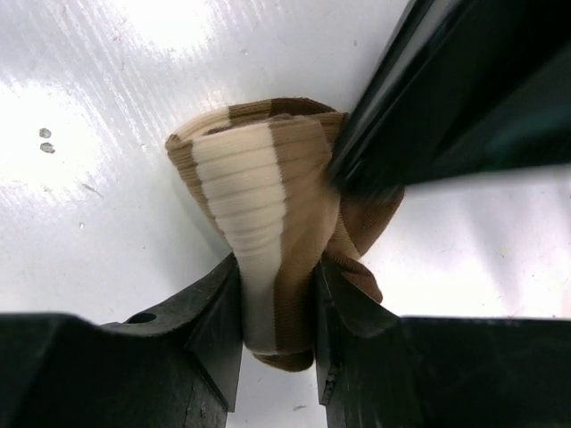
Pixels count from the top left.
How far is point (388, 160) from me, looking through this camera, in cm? 10.4
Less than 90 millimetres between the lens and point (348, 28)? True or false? False
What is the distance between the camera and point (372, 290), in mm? 142
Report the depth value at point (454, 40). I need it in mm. 78
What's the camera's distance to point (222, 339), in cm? 8.4
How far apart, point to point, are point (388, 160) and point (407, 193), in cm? 8.2
